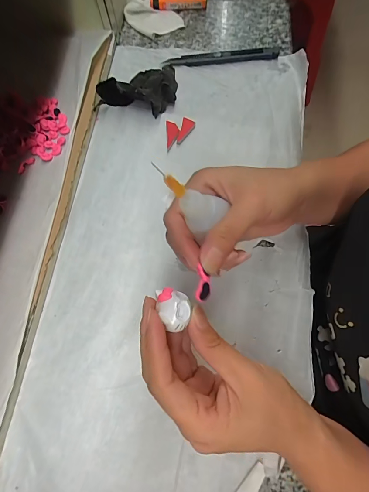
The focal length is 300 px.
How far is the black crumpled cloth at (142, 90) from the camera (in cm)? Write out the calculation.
Endpoints: (95, 106), (177, 88)
Physical size ~ 9.8 cm
Size in pixels = sqrt((177 - 95)**2 + (106 - 88)**2) = 84 px
Distance = focal length * physical size / size in pixels = 300 * 9.8 / 84 = 35.0 cm
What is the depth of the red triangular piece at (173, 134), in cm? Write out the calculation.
Endpoints: (167, 120), (168, 151)
Physical size ~ 3.5 cm
Size in pixels = sqrt((168 - 167)**2 + (151 - 120)**2) = 31 px
Distance = focal length * physical size / size in pixels = 300 * 3.5 / 31 = 33.9 cm
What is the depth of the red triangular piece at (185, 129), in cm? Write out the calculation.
Endpoints: (187, 118), (179, 145)
Physical size ~ 3.2 cm
Size in pixels = sqrt((187 - 179)**2 + (145 - 118)**2) = 28 px
Distance = focal length * physical size / size in pixels = 300 * 3.2 / 28 = 34.3 cm
